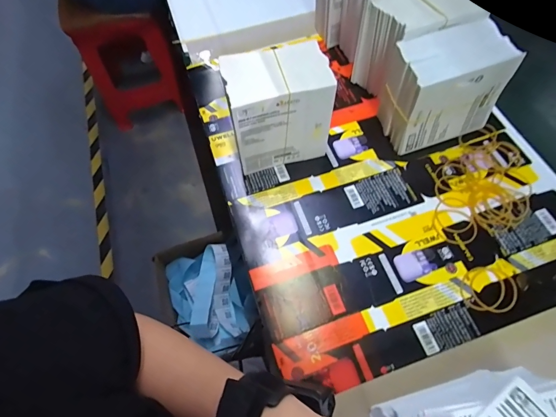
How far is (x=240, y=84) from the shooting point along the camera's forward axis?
350mm

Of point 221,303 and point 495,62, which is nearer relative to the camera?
point 495,62

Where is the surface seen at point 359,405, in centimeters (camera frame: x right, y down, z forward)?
(7.6, 18.5, 31.5)

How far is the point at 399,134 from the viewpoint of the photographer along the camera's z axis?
1.404 ft

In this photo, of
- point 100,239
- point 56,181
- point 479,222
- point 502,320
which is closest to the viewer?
point 502,320

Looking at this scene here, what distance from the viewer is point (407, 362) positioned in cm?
33.2

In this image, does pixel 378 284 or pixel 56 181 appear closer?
pixel 378 284

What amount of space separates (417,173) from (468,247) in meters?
0.110

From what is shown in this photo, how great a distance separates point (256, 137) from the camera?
0.381 m

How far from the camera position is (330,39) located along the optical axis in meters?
0.536

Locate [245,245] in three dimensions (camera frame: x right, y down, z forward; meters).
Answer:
(-0.039, 0.044, 0.398)

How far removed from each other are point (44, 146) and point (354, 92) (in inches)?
69.47

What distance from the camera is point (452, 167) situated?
434 millimetres

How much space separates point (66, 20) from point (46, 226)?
96.4 cm

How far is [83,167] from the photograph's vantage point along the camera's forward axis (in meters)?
1.708

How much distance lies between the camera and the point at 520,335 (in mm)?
344

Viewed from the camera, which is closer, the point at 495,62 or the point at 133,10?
the point at 495,62

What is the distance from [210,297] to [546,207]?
0.633 metres

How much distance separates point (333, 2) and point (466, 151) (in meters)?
0.285

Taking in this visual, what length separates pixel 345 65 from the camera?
0.525 metres

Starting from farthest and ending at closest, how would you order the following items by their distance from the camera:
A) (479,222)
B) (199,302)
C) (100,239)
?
(100,239)
(199,302)
(479,222)

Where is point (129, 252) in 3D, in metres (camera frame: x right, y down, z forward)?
(-0.551, 0.163, 1.238)
